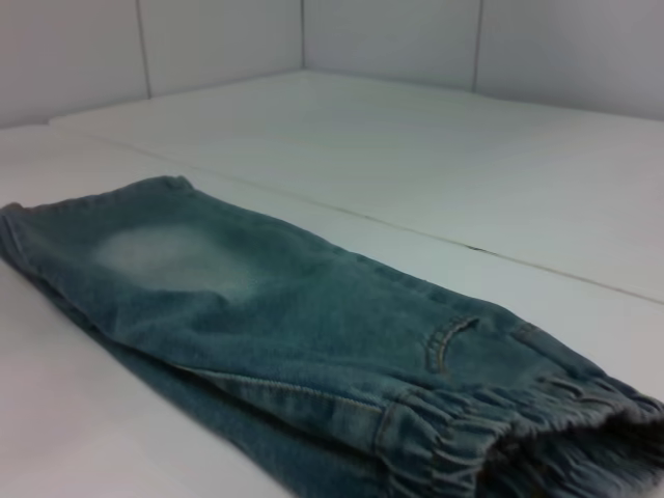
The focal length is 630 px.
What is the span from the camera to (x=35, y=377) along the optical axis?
372 millimetres

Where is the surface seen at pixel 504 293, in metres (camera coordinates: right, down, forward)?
(0.123, 0.031, 0.467)

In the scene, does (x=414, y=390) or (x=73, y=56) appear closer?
(x=414, y=390)

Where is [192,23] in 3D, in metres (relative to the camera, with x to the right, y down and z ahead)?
(-0.253, -0.394, 1.097)

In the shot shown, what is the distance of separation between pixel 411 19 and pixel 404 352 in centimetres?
91.9

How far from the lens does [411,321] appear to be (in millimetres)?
409

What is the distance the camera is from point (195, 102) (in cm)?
109.5

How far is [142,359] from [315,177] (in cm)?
38.1

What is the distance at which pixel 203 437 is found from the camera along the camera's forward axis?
32.6cm

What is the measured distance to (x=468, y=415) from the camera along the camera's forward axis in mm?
287

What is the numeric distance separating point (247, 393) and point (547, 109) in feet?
2.84

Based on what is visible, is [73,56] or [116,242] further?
[73,56]

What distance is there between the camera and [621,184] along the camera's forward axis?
701mm

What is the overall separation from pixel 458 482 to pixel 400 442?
30 mm

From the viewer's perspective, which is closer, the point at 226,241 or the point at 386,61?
the point at 226,241

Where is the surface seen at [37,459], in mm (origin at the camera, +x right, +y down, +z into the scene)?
(-147, 102, 311)

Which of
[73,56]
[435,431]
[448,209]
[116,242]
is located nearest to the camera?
[435,431]

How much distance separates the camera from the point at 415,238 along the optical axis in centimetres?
56.1

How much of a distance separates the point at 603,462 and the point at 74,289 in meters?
0.35

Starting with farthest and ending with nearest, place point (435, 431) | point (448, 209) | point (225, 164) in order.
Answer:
1. point (225, 164)
2. point (448, 209)
3. point (435, 431)

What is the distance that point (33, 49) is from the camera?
0.91m

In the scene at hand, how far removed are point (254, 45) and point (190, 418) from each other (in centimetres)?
101.0

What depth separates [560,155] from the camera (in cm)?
80.6
